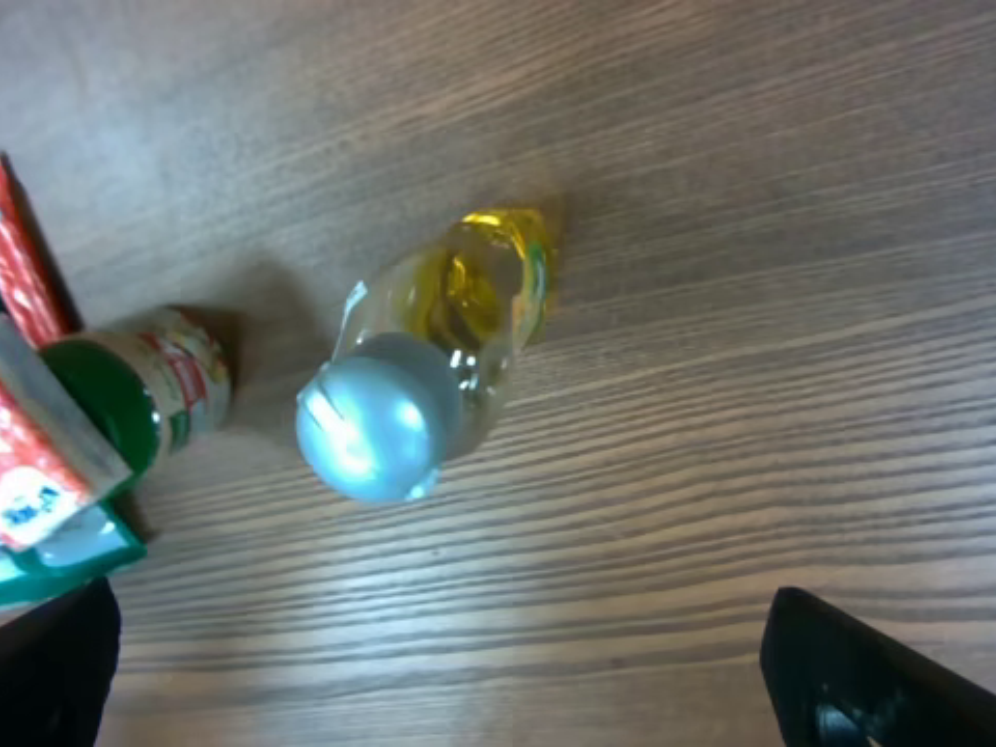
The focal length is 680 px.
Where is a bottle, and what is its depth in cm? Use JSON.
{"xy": [401, 401], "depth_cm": 12.8}
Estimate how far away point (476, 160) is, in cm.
26.8
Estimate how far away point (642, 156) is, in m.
0.253
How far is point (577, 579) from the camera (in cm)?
31.8
